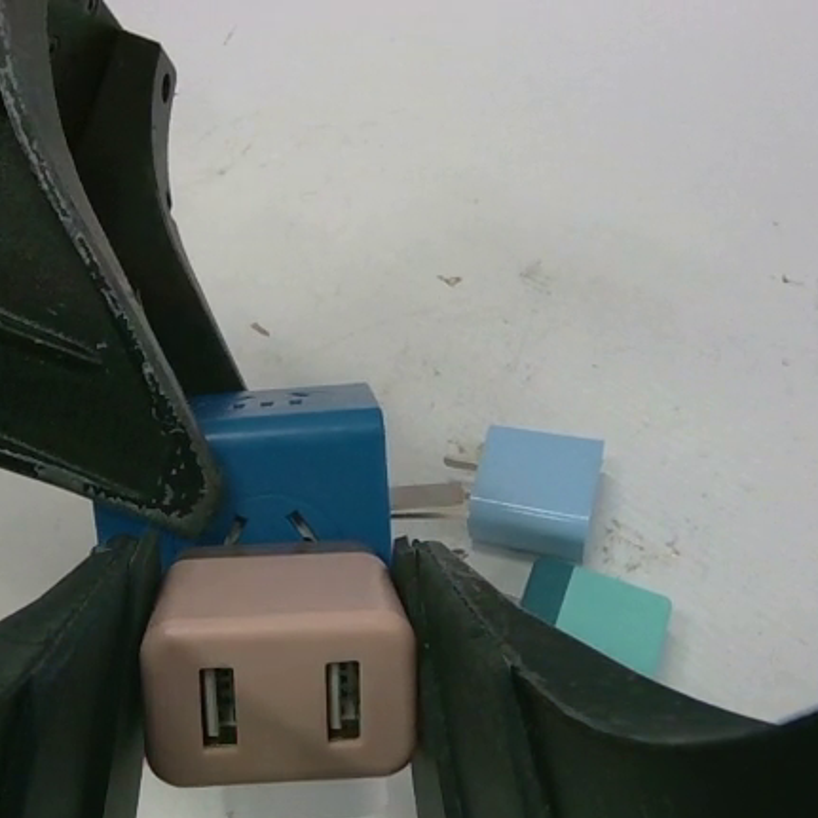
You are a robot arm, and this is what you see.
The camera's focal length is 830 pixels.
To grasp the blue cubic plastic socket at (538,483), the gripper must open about 0.04 m.
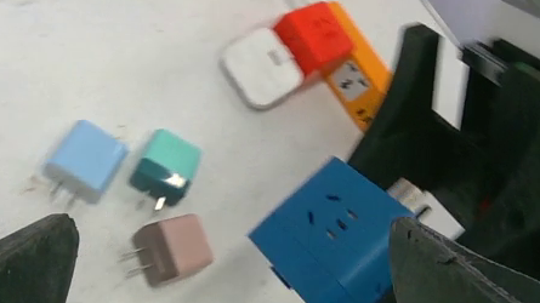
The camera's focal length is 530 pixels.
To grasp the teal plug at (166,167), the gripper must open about 0.04 m.
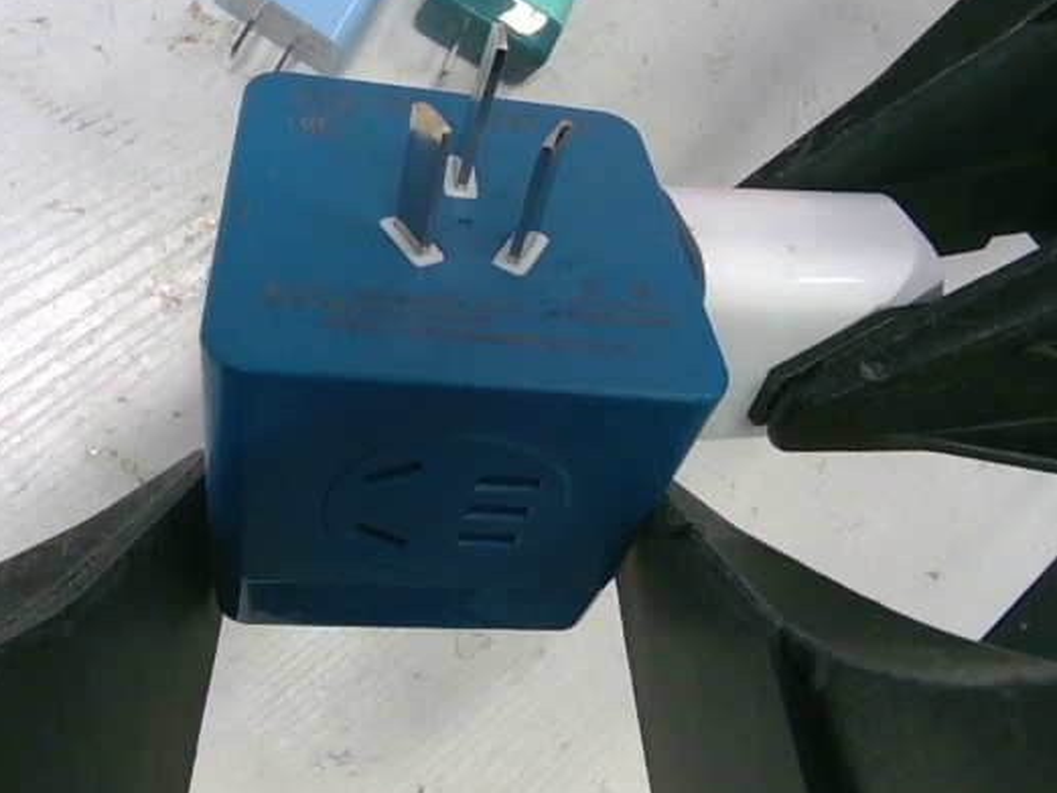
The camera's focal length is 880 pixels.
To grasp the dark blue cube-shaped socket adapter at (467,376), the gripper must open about 0.06 m.
